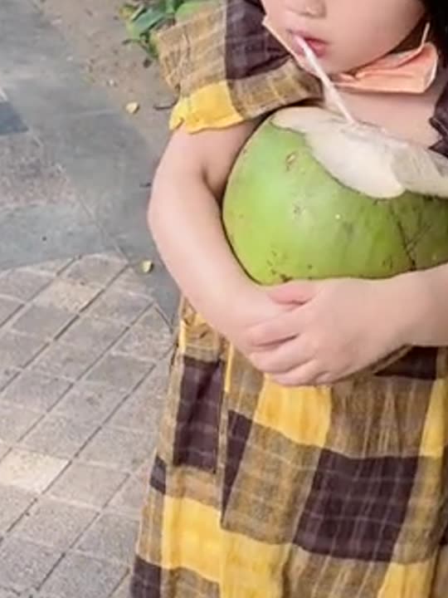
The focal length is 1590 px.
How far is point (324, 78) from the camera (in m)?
1.43
